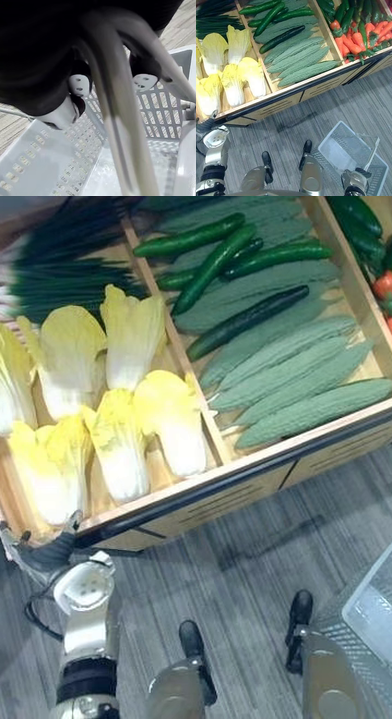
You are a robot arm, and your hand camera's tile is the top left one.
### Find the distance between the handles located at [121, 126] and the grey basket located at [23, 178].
257 mm

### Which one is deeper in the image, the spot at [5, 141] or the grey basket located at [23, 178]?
the spot at [5, 141]

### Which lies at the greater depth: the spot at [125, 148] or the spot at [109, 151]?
the spot at [109, 151]

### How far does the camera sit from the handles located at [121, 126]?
71 mm

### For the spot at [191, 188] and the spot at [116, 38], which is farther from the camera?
the spot at [191, 188]

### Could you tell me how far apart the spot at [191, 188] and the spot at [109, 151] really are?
310 mm

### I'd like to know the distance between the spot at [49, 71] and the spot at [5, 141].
835 mm

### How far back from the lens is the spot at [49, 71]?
69 mm

